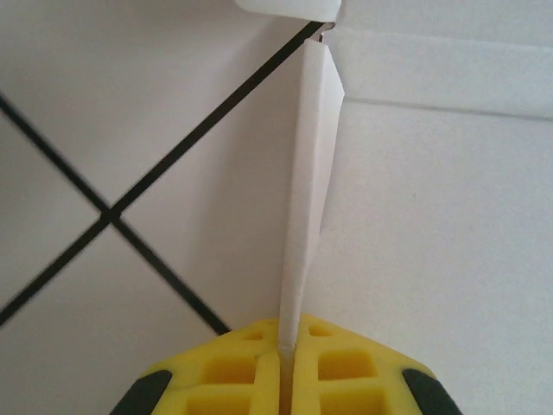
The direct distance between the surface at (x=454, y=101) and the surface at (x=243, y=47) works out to 71 millimeters.
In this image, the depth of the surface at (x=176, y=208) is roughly 106 millimeters.
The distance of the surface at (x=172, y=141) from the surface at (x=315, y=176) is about 47 millimeters.
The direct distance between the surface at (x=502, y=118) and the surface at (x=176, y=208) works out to 106 millimeters.
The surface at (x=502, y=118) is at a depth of 107 millimeters.
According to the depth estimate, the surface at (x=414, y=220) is 104 millimeters from the camera.
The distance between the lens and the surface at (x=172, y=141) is 110 millimeters.
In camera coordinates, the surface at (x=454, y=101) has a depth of 106 millimeters.
